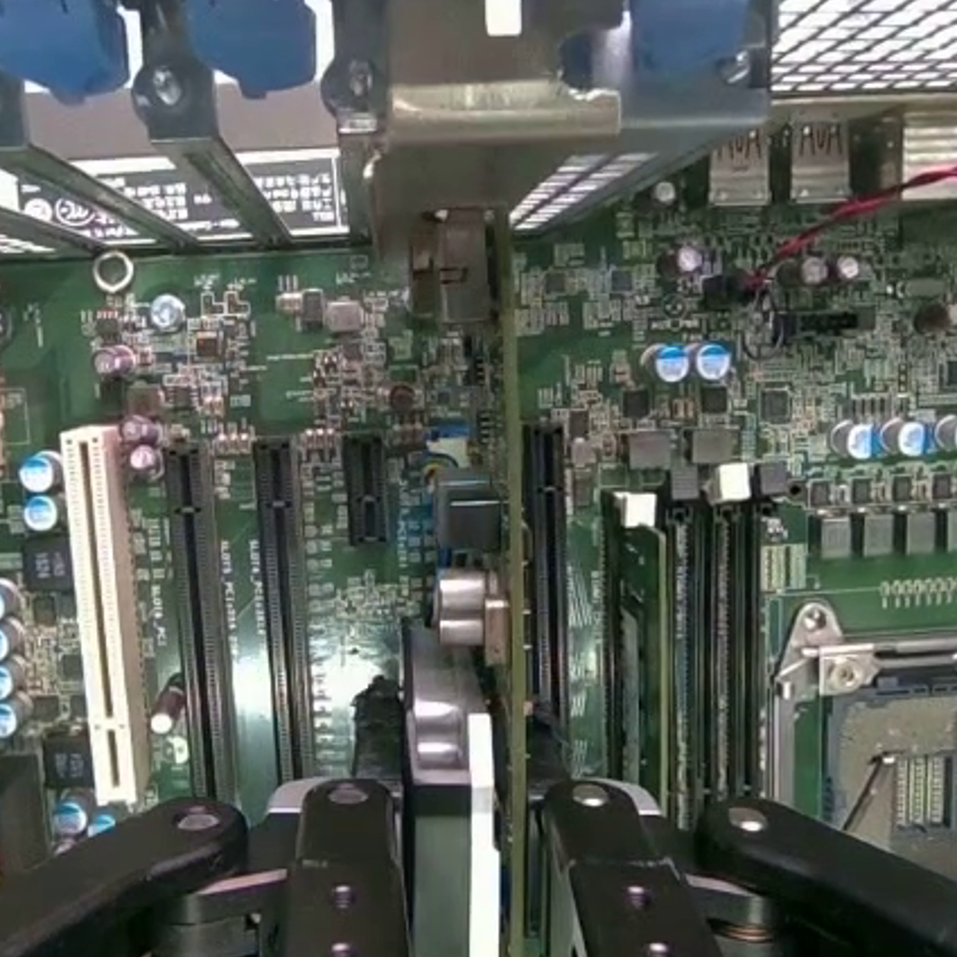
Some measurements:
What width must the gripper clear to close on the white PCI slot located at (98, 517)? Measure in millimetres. 13
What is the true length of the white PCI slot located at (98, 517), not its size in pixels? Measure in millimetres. 86
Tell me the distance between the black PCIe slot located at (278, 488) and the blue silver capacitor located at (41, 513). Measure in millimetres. 53
